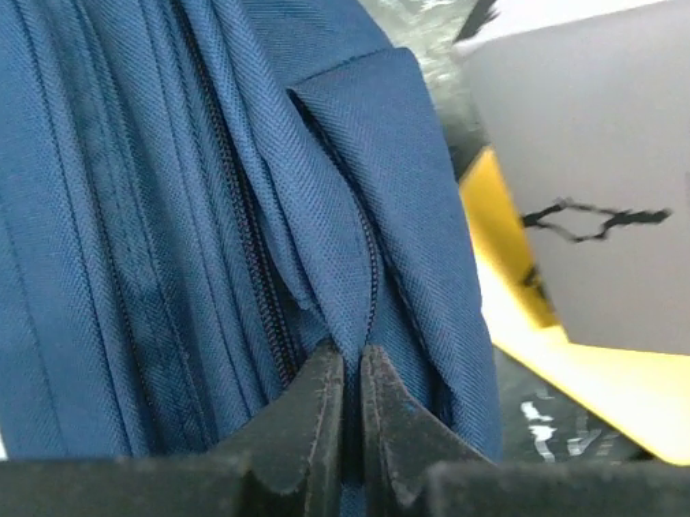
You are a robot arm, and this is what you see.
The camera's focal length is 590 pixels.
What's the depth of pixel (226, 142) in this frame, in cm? 13 cm.
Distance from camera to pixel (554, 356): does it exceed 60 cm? No.
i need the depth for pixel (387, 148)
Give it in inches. 5 in.
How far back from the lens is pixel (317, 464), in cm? 7 cm.
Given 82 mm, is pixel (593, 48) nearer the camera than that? No.
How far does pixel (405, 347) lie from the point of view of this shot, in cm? 15 cm.
